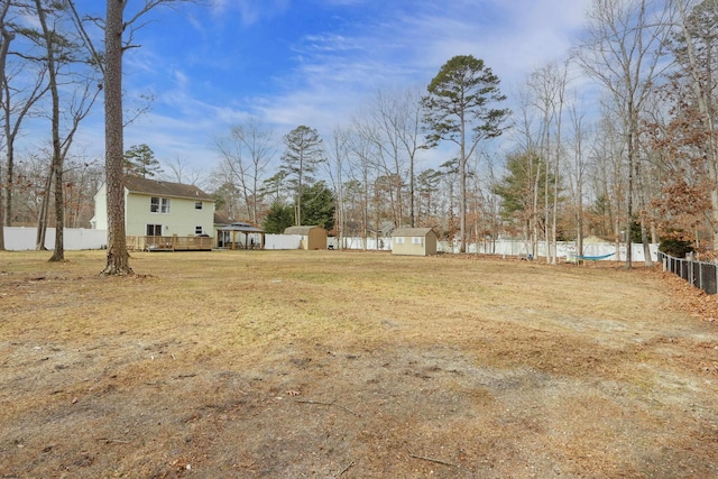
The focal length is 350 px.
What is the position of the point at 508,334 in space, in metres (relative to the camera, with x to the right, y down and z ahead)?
(1.92, 1.22, 4.50)

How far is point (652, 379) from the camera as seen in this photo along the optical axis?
3.15 meters

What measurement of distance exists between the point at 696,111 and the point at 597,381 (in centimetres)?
955

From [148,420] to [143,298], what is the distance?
4.38 metres

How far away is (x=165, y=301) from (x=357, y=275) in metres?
5.82

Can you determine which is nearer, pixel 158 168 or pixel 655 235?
pixel 655 235

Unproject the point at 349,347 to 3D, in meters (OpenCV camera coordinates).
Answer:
(-0.11, 1.19, 3.87)

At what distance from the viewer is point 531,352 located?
3.79 metres

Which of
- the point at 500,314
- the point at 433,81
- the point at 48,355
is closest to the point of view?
the point at 48,355

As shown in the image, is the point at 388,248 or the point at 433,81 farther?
the point at 388,248

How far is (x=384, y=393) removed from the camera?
9.05ft

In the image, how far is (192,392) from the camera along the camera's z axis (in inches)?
106

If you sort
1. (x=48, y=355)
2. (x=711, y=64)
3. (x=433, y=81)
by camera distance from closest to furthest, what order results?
(x=48, y=355)
(x=711, y=64)
(x=433, y=81)

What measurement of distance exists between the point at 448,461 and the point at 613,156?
86.9 ft

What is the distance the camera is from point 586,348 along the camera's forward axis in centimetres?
401

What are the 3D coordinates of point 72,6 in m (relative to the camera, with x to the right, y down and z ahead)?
(-7.79, -6.34, 9.53)

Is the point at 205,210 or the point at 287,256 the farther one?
the point at 205,210

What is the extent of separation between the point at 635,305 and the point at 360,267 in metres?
8.72

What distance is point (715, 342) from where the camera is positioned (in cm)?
434

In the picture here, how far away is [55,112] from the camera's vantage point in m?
14.0

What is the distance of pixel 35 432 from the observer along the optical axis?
2096 mm

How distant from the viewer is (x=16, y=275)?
823cm

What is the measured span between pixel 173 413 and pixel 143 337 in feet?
6.66
